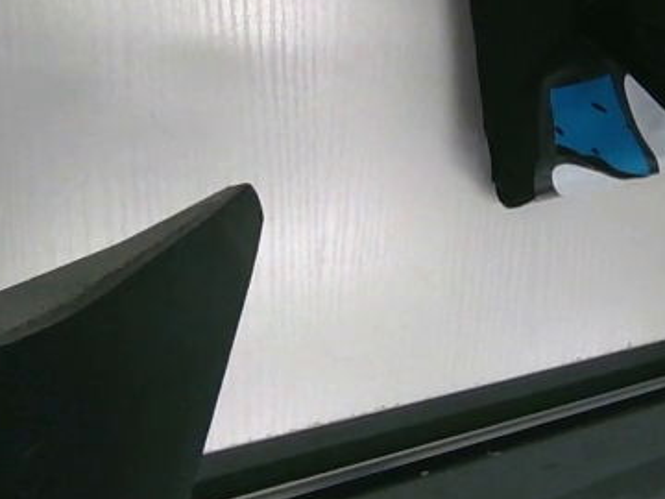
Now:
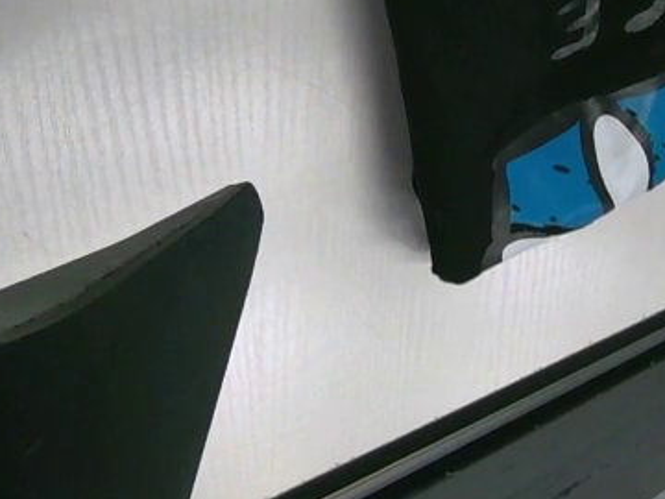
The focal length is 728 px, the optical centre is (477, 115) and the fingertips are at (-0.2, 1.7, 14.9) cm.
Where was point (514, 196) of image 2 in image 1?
[557, 119]
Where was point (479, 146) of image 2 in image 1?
[526, 68]
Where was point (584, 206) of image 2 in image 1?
[626, 149]
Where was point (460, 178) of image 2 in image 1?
[509, 88]
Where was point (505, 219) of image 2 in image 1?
[550, 138]
